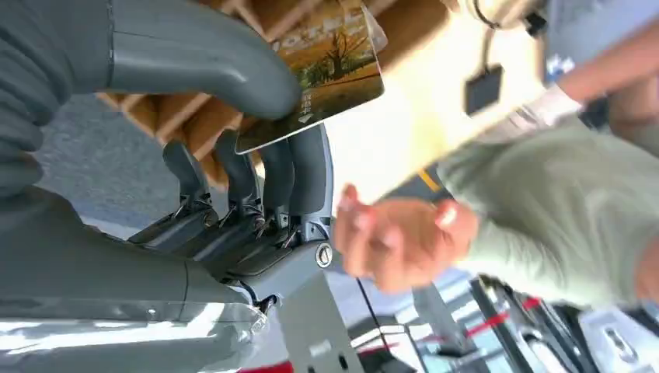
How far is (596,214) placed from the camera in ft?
1.66

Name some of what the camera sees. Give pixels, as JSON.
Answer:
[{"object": "card", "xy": [335, 66]}]
